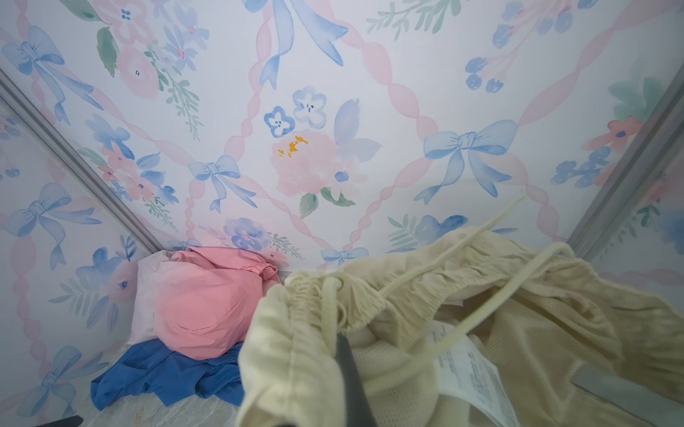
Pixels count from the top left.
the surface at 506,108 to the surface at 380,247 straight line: 0.389 m
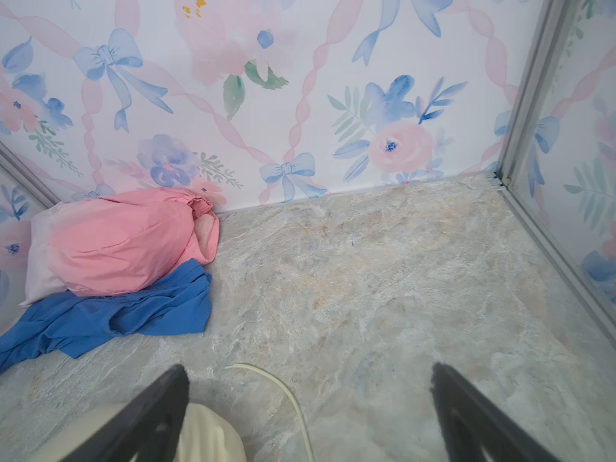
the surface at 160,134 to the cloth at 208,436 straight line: 0.583 m
